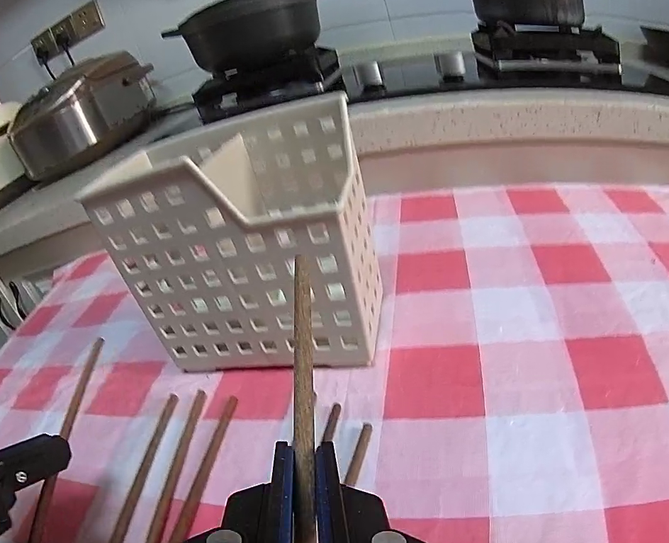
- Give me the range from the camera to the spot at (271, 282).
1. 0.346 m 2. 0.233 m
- 2
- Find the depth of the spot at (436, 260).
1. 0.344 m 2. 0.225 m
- 1
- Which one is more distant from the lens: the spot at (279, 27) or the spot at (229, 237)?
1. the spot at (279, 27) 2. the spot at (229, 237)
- 1
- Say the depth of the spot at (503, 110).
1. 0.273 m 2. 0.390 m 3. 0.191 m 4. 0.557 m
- 2
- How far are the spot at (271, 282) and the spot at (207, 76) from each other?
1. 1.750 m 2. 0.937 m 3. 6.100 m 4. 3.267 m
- 2
